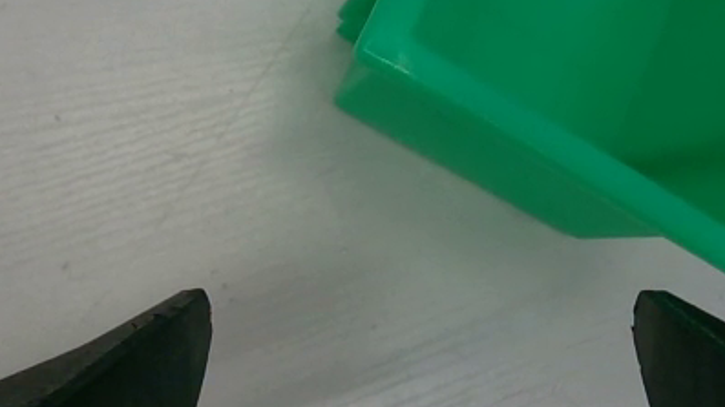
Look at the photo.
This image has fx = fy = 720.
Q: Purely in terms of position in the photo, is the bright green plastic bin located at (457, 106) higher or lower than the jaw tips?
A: higher
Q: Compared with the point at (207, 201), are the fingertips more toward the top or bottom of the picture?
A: bottom
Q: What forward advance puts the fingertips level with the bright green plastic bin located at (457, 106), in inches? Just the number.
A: 1.5
